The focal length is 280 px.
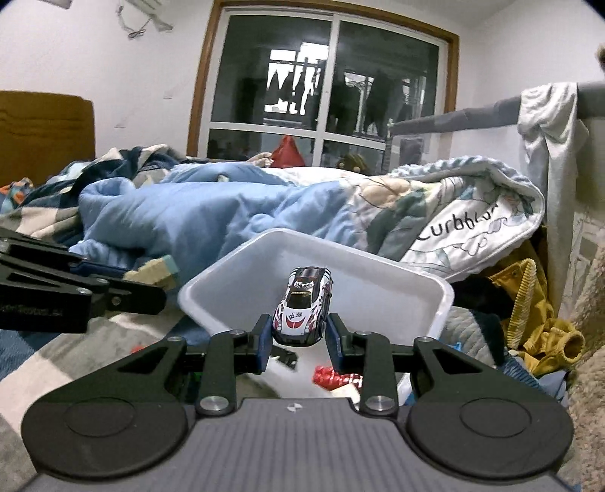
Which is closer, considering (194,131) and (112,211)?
(112,211)

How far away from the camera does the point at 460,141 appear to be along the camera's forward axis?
2.348 ft

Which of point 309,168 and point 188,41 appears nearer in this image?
point 309,168

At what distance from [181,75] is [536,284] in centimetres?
265.9

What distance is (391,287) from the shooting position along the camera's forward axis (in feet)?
1.034

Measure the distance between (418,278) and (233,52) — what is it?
2.641 m

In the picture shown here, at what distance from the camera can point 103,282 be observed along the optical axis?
107 millimetres

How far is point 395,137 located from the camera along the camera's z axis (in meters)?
1.314

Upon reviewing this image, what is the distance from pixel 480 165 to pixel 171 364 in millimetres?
518

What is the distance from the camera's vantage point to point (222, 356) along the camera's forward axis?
0.261 ft

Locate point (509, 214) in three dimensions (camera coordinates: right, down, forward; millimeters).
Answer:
(343, -64, 362)

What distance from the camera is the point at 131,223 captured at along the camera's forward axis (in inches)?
16.26

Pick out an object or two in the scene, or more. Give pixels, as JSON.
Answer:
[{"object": "window", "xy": [321, 87]}, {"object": "wooden headboard", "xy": [41, 128]}]

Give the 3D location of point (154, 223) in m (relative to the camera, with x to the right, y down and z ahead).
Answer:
(-0.222, -0.047, 0.393)

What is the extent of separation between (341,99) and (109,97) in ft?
6.674

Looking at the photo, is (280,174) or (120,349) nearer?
(120,349)

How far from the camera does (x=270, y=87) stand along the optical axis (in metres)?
2.203

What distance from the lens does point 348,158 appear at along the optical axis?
243.5cm
